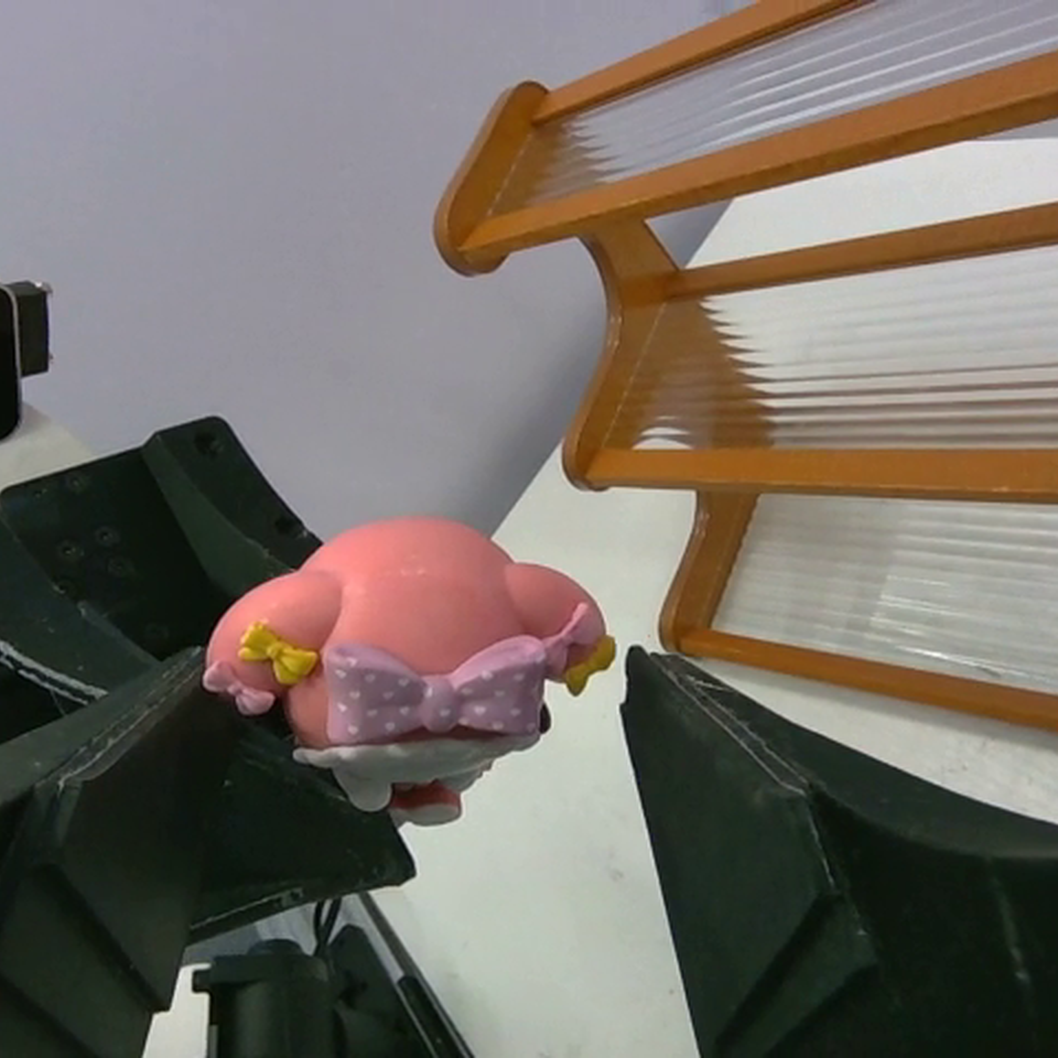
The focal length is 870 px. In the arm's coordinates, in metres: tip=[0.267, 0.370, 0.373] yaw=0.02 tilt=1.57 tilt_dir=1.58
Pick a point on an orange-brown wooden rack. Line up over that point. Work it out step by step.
Orange-brown wooden rack: at (627, 373)
Going straight down, the gripper lands at: (987, 1003)
Offset right in the picture: about -0.036 m
Offset up in the picture: about 0.301 m
Picture right, in the arm's axes = (cos(yaw), sin(yaw)) = (cos(0.02), sin(0.02)) = (1.000, 0.020)
Picture up, in the arm's axes = (-sin(yaw), cos(yaw)) = (-0.020, 1.000)
Move = offset right * picture right + offset up * picture up = -0.036 * (1.000, 0.020) + 0.301 * (-0.020, 1.000) = (-0.042, 0.300) m
Goal = tip + move = (0.267, 0.370) + (-0.042, 0.300) = (0.225, 0.670) m
Distance to move = sqrt((-0.042)^2 + 0.300^2) = 0.303 m
Lined up before moving (within 0.02 m)? 0.303 >= 0.02, so no
